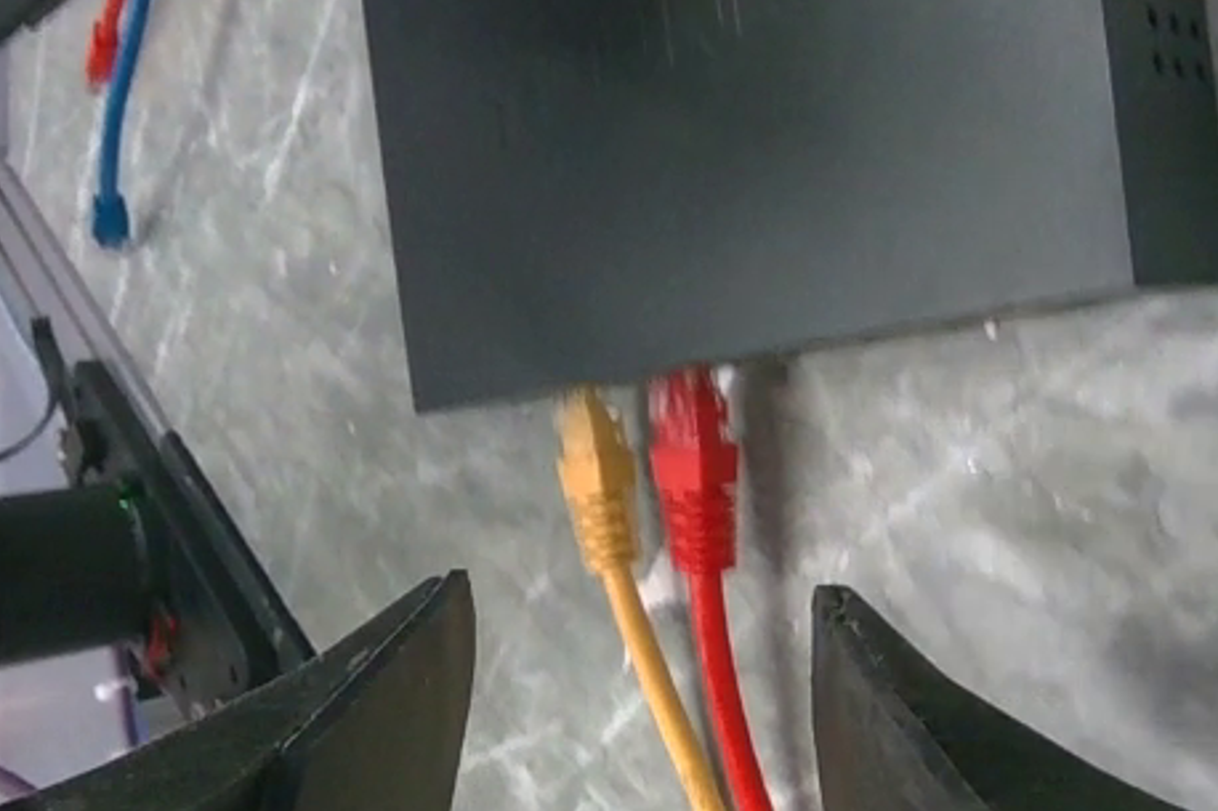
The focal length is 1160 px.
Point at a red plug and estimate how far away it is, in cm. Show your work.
Location: (695, 450)
Edges: (652, 471), (737, 471)
Span in pixels = 737 - 652 = 85 px
Real span ≈ 1.4 cm
Depth = focal length · real span / span in pixels = 1160 · 1.4 / 85 = 19.1 cm
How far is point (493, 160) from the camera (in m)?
0.207
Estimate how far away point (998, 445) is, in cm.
16.5
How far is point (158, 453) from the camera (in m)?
0.445
